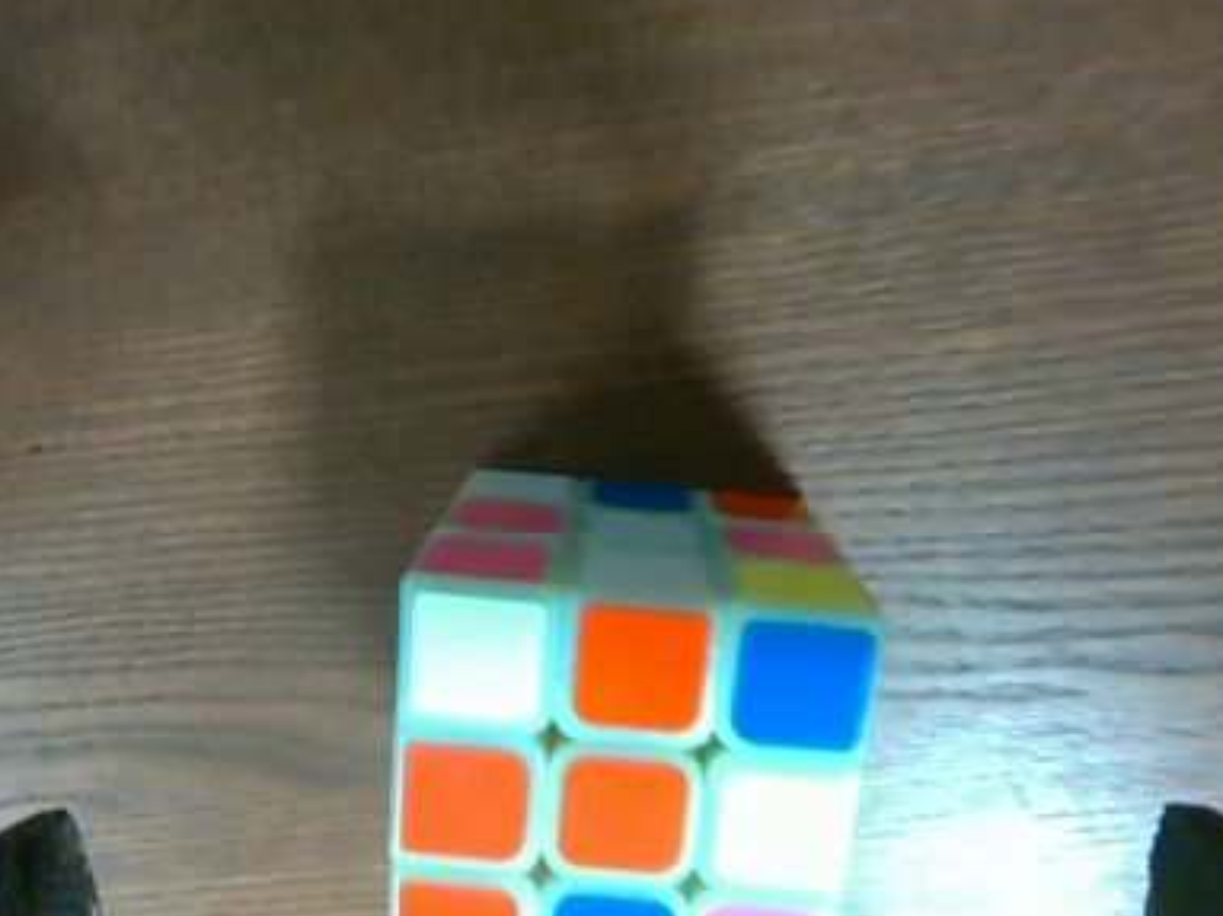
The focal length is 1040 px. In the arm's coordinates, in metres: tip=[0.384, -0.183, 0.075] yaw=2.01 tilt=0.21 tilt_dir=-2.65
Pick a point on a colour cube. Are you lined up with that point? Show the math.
Colour cube: pixel (637, 617)
Spot straight below the gripper: (596, 737)
Error right in the image ≈ 0.004 m
Error up in the image ≈ 0.016 m
Image right, in the arm's axes = (cos(yaw), sin(yaw)) = (cos(2.01), sin(2.01)) = (-0.425, 0.905)
Image up, in the arm's axes = (-sin(yaw), cos(yaw)) = (-0.905, -0.425)
Move = error right * image right + error up * image up = 0.004 * (-0.425, 0.905) + 0.016 * (-0.905, -0.425) = (-0.016, -0.003) m
Goal = tip + move = (0.384, -0.183) + (-0.016, -0.003) = (0.368, -0.186) m
Length of the move = sqrt((-0.016)^2 + (-0.003)^2) = 0.016 m
Lined up (within 0.02 m)? 0.016 < 0.02, so yes
